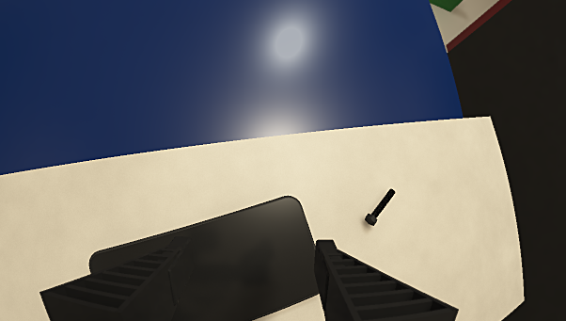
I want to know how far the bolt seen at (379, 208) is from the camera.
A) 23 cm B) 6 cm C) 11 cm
A

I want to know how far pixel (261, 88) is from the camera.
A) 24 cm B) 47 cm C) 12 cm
A

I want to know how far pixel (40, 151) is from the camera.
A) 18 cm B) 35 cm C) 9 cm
A

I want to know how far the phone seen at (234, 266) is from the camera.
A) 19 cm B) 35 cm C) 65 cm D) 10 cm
A

